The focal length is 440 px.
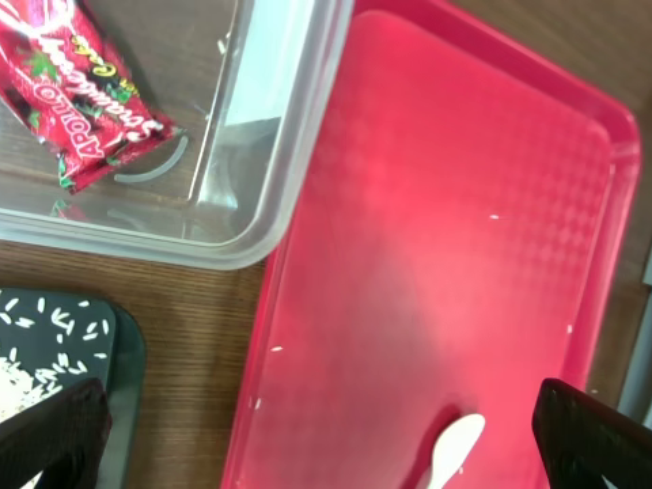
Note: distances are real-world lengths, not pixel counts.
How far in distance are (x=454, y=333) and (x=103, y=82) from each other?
25.6 centimetres

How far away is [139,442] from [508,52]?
314 mm

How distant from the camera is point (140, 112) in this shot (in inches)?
6.99

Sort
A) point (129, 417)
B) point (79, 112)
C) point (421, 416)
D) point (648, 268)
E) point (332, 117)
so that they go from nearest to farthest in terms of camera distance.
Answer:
1. point (79, 112)
2. point (129, 417)
3. point (332, 117)
4. point (421, 416)
5. point (648, 268)

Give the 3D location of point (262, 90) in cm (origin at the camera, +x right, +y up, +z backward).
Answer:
(-2.3, 5.6, -16.0)

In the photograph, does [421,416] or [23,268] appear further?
[421,416]

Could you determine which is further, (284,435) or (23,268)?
(284,435)

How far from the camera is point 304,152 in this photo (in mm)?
134

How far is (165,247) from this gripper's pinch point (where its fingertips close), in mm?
60

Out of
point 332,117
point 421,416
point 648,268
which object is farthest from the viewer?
point 648,268

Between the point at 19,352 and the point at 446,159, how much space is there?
252 millimetres

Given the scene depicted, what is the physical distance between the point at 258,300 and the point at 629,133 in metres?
0.320

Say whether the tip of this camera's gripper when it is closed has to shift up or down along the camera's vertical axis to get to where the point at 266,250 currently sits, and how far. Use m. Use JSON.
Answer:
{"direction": "up", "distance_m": 0.032}

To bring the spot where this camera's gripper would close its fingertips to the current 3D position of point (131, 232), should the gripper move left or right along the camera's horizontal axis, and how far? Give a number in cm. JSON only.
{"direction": "left", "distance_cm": 5.2}

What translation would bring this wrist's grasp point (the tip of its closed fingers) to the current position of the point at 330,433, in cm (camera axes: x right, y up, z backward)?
(0.4, -8.3, -17.7)

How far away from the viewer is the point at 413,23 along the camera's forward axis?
10.15 inches

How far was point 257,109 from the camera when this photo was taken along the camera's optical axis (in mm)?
160

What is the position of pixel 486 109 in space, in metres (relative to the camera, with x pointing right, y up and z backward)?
(0.107, 0.090, -0.293)

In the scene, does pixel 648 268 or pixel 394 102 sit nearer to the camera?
pixel 394 102

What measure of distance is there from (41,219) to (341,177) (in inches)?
6.65

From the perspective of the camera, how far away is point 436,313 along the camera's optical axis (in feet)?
0.975

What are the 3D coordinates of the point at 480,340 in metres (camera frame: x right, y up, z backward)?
(0.112, -0.070, -0.320)

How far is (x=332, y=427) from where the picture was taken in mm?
272

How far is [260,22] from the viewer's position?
0.189 m

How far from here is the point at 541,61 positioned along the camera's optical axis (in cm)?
29.0

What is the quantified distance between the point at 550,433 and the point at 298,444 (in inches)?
7.96

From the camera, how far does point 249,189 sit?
0.474 ft
